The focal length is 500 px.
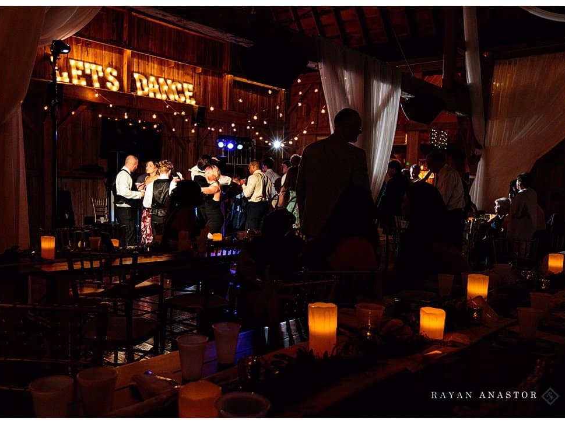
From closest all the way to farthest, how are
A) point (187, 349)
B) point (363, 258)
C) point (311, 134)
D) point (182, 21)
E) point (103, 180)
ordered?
point (187, 349)
point (363, 258)
point (182, 21)
point (103, 180)
point (311, 134)

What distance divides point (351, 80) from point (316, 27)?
8.34m

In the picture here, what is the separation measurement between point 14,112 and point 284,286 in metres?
2.71

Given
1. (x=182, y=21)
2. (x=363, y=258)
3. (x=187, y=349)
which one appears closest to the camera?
(x=187, y=349)

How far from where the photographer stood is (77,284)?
383cm

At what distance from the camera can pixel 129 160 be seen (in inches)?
296

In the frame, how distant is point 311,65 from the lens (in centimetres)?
548

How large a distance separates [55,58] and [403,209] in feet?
14.3

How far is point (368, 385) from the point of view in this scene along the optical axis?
4.69 feet

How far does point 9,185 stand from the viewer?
12.2 feet

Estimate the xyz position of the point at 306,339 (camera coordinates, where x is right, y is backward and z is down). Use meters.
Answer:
(0.10, -2.01, 0.52)

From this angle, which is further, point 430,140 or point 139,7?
point 430,140

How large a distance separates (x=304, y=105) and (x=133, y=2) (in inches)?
474

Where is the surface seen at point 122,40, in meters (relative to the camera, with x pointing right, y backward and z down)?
(-3.32, -10.25, -3.55)

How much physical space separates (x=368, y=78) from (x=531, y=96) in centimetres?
479

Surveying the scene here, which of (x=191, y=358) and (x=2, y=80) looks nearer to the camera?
(x=191, y=358)

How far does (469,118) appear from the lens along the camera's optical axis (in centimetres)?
925

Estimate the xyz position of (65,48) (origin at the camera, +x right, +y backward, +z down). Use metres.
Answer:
(-2.51, -5.73, -1.90)

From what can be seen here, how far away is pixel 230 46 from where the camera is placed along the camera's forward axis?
12.2 metres

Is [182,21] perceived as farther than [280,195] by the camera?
No

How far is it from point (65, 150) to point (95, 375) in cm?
933

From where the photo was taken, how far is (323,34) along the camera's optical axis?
43.4ft

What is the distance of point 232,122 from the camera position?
1230 cm
